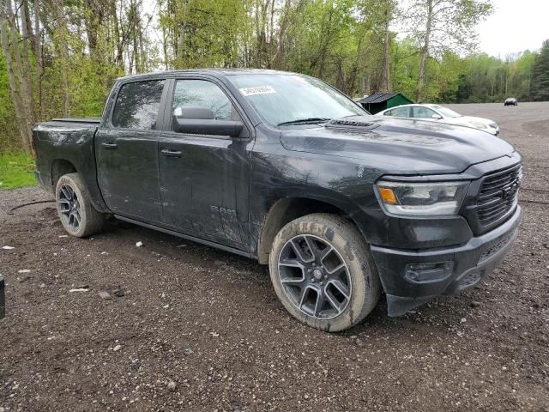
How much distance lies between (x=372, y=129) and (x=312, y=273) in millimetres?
1136

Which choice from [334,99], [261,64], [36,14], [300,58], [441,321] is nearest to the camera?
[441,321]

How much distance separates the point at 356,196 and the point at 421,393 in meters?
1.18

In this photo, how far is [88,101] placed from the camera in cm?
1234

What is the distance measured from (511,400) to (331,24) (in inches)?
1050

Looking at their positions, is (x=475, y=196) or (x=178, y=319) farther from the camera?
(x=178, y=319)

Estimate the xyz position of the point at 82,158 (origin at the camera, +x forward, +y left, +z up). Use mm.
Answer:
(4766, 2177, 541)

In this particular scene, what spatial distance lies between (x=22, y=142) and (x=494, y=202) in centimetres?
1499

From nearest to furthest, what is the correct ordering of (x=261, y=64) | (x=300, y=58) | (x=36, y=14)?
(x=36, y=14) < (x=261, y=64) < (x=300, y=58)

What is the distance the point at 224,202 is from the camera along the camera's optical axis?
340cm

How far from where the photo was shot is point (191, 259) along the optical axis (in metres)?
4.41

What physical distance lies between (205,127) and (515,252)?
3.45 meters

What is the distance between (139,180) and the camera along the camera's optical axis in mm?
4105

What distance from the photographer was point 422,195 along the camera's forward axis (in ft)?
8.06

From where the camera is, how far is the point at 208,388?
2.41m

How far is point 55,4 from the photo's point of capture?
10.7 m

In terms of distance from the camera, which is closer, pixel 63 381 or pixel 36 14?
pixel 63 381

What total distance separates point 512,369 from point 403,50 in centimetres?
5066

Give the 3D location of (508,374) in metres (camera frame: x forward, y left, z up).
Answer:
(2.48, -1.38, -1.00)

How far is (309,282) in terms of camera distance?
3.03 m

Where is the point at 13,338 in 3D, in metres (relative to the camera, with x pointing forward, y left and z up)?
(2.95, 1.84, -0.93)

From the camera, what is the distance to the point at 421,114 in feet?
50.1

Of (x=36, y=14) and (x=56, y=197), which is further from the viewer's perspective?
(x=36, y=14)
